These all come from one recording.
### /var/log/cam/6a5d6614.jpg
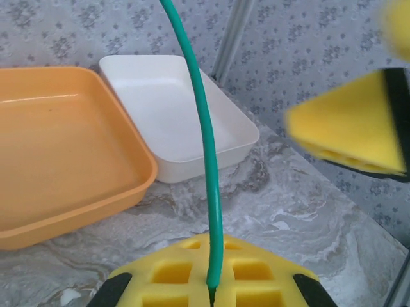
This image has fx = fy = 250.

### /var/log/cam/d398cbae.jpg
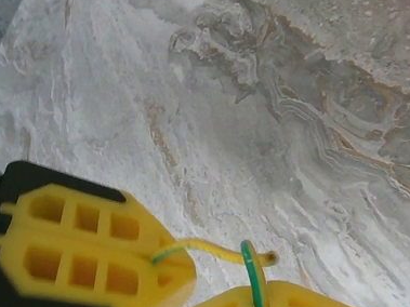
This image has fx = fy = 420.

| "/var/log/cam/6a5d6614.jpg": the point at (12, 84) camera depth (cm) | 47.5 |
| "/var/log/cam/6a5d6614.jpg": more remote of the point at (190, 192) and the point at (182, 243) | point at (190, 192) |
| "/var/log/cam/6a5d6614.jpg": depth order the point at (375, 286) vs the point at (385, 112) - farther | point at (375, 286) |
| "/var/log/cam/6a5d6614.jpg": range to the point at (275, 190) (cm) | 54.8 |
